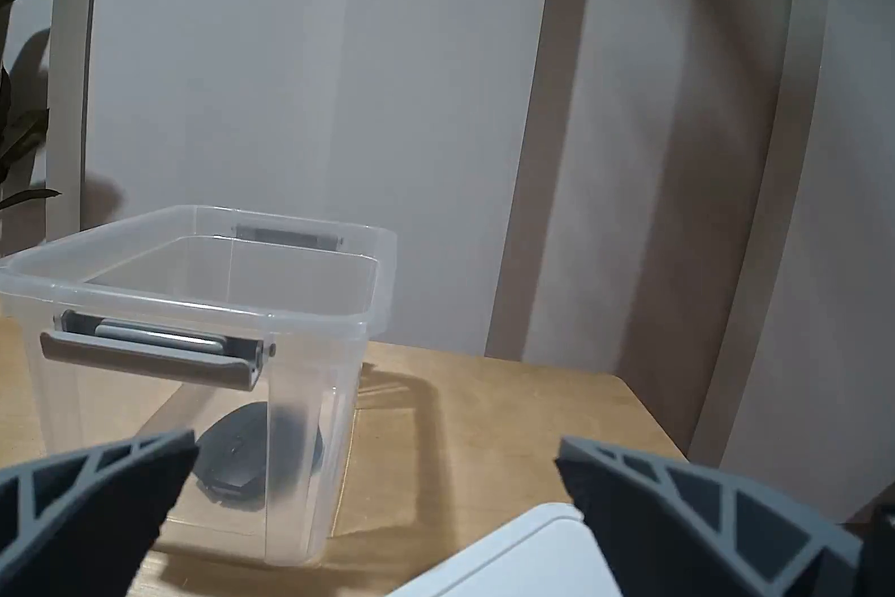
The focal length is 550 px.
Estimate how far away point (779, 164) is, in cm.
150.3
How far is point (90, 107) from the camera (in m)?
1.64
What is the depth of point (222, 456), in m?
0.27
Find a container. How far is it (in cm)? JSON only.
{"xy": [226, 323], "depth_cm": 23.7}
